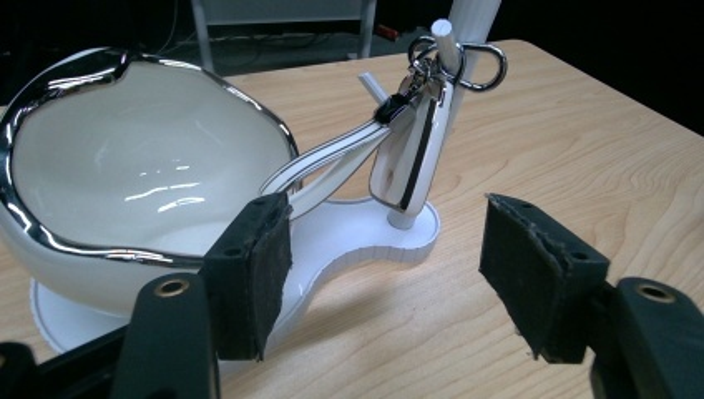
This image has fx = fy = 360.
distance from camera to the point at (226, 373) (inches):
7.6
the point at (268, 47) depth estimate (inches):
75.9
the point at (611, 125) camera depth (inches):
16.8
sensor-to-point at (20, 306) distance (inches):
8.1
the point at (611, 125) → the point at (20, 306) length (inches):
22.3
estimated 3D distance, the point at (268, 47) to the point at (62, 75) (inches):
77.6
